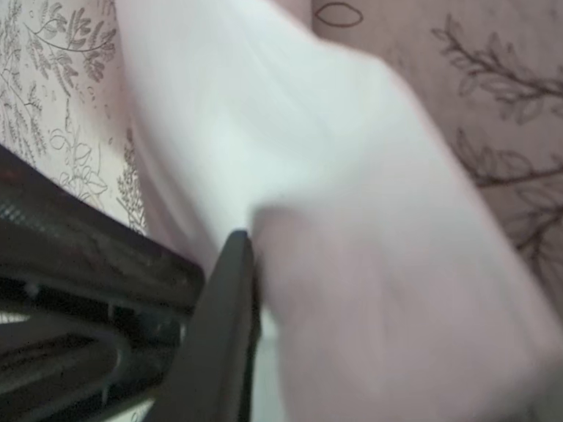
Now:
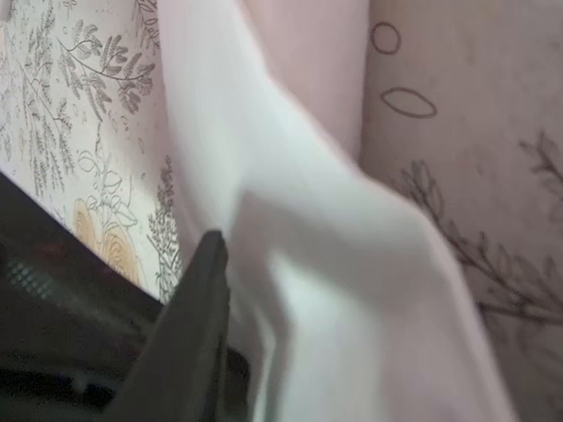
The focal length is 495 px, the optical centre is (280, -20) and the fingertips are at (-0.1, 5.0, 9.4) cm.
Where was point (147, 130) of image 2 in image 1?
[112, 94]
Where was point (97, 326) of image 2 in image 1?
[52, 238]
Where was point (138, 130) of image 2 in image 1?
[104, 96]
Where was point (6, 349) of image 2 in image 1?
out of view
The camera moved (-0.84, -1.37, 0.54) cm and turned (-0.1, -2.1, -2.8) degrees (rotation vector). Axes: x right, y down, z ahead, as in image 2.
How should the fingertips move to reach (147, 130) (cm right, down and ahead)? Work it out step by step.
Match in image 1: (112, 94)
Lens distortion: small
With the camera's turn undone = (112, 94) rotated by (0.1, 2.1, 2.8) degrees = (127, 84)
Shift in y = 84 - 130 = -46 px
Pixels from centre = 84 - (-20) = 104 px
Depth = (focal length * move down - pixels from centre * move ahead) / shift = (495 * (-1.37) - 104 * 0.54) / (-46) = (-678.15 - 56.16) / (-46) = -734.31 / (-46) = 16.0 cm
Right of the camera ~ -4.3 cm
Down from the camera ~ 4.6 cm
From the fingertips = (right, down, depth) - fingertips = (-4.3, 4.6, 16.0) - (-0.1, 5.0, 9.4) = (-4.2, -0.4, 6.6) cm
Is that point where the fingertips would close? no
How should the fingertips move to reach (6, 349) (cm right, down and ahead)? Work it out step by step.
Match in image 1: out of view, so can't triangulate
Estimated depth ~ 7.8 cm
Right of the camera ~ -4.3 cm
Down from the camera ~ 5.5 cm
From the fingertips = (right, down, depth) - fingertips = (-4.3, 5.5, 7.8) - (-0.1, 5.0, 9.4) = (-4.2, 0.5, -1.6) cm
Is that point where the fingertips would close? maybe
